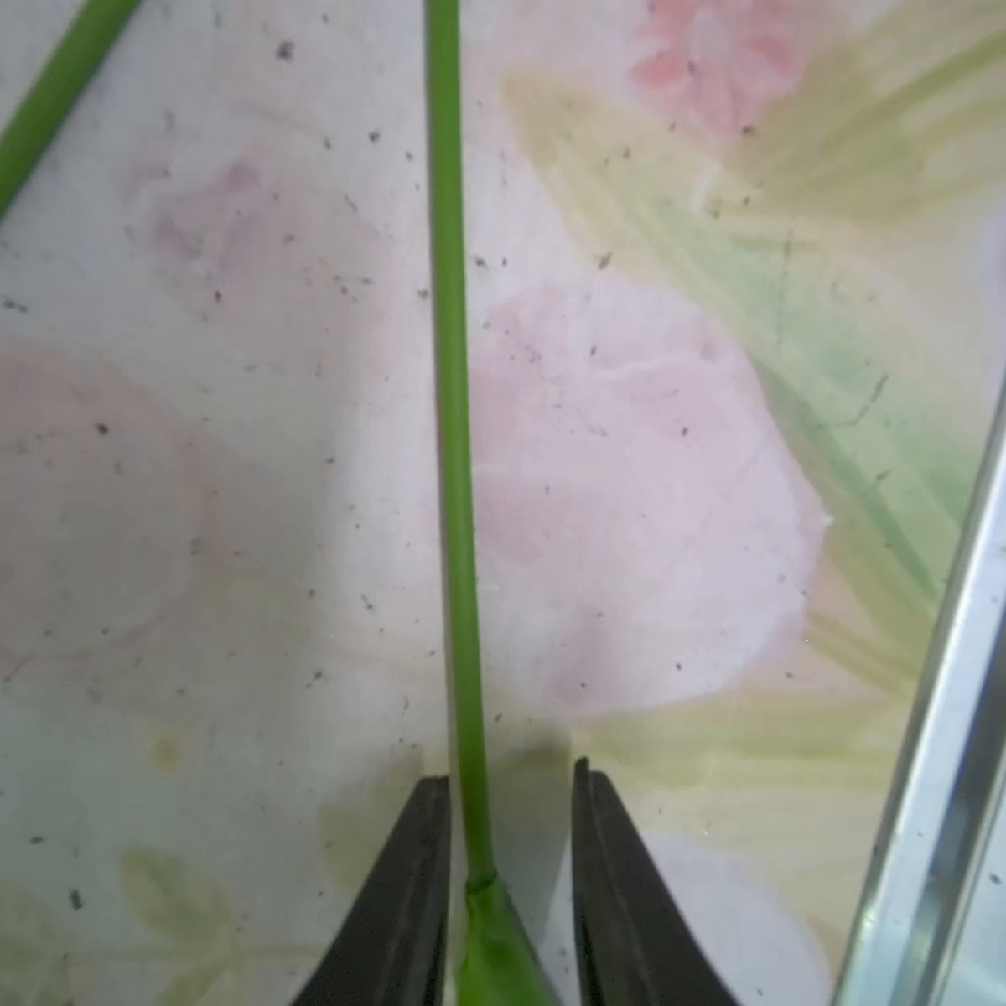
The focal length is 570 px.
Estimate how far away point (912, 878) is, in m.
0.109
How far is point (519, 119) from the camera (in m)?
0.093
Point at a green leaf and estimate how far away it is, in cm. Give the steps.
Location: (180, 903)
Edges: (121, 867), (228, 929)
Size in the image = sqrt((228 - 121)^2 + (929 - 867)^2) = 124 px
Real size: about 2.2 cm
Distance from the camera = focal length * real size / size in the image = 570 * 2.2 / 124 = 10.1 cm
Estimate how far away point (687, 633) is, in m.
0.103
